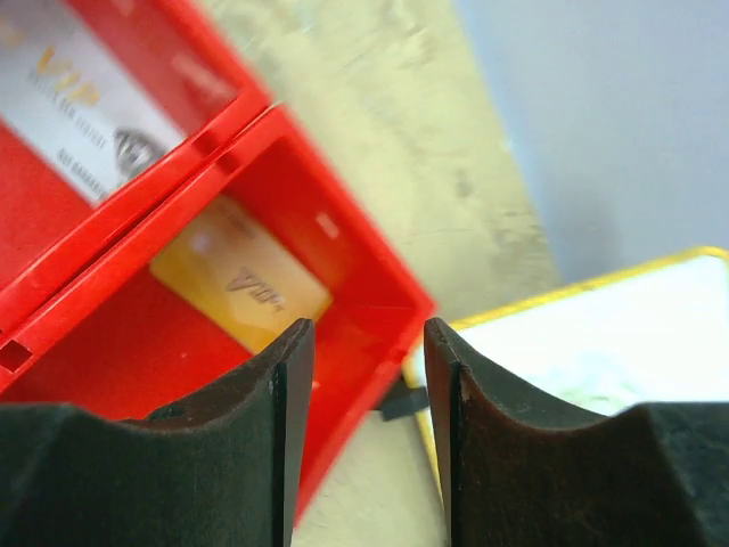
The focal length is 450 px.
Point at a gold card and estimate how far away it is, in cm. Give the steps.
Position in the image: (223, 264)
Endpoints: (208, 317), (279, 243)
Size in the image = sqrt((279 - 208)^2 + (317 - 243)^2) = 103 px
Actual size ≈ 5.4 cm
Distance from the camera = focal length * actual size / size in the image = 450 * 5.4 / 103 = 23.6 cm
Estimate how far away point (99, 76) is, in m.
0.200
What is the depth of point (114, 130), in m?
0.203
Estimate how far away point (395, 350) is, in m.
0.205
